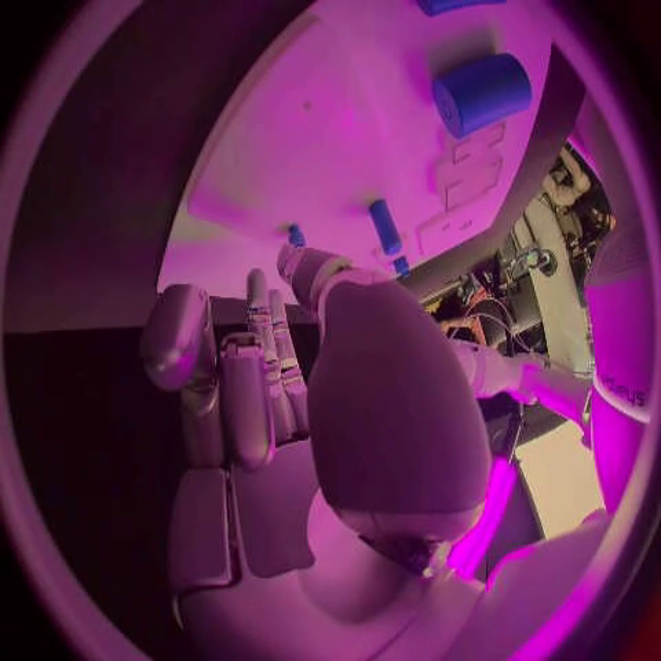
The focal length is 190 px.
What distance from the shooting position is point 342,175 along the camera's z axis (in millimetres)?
117

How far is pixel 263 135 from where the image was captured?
0.241ft

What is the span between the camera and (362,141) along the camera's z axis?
9.6 centimetres

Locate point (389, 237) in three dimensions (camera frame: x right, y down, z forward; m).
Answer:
(0.050, -0.058, 0.134)

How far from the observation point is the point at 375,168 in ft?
0.389

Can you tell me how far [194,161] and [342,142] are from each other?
90mm

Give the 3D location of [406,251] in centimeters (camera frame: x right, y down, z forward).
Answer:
(12.9, -10.0, 26.6)

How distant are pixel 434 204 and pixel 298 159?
0.555 ft

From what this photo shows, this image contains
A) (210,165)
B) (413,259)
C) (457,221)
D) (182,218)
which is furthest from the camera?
(413,259)

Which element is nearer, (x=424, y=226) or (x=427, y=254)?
(x=424, y=226)

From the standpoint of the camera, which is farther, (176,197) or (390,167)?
(390,167)

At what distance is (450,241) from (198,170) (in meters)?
0.364

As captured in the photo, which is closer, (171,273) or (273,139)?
(273,139)

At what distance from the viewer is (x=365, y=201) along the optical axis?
0.149 metres

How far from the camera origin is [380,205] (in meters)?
0.140

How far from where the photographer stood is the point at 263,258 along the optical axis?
17.3cm

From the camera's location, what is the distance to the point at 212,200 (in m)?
0.093

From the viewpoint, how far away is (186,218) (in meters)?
0.100

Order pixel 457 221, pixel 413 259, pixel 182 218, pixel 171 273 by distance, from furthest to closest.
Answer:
pixel 413 259 > pixel 457 221 > pixel 171 273 > pixel 182 218

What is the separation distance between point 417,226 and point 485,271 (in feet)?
2.020

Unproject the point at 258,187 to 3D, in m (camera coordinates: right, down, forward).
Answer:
(-0.043, -0.073, 0.101)

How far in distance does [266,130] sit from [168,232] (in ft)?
0.316

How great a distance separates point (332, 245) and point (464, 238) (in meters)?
0.286
